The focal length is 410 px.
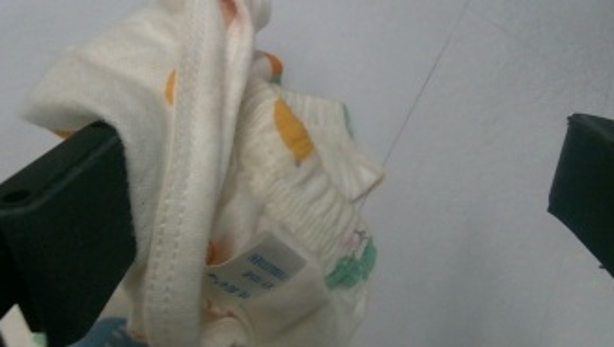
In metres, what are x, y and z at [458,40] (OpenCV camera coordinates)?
(0.078, -0.069, 0.202)

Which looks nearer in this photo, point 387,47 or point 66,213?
point 66,213

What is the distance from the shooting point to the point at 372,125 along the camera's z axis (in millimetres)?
179

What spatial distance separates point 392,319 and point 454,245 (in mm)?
41

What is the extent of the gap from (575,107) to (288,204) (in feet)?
0.605

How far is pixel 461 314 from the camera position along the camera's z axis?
16.0cm

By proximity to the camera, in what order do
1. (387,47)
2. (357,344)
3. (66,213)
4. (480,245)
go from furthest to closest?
1. (387,47)
2. (480,245)
3. (357,344)
4. (66,213)

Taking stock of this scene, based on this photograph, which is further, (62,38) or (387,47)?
(387,47)

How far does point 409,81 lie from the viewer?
190mm

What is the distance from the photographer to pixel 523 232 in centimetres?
17.6

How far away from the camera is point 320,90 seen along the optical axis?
0.591ft

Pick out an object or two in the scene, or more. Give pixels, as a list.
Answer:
- crumpled cream garment [234,193]

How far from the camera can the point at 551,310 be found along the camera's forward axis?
167 millimetres

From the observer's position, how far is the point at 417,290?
0.160m

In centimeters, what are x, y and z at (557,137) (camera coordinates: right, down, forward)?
(12.6, -1.8, 19.5)

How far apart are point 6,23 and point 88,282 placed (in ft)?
0.495

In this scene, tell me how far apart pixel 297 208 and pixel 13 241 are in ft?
0.185

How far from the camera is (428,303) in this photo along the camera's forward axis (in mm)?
159
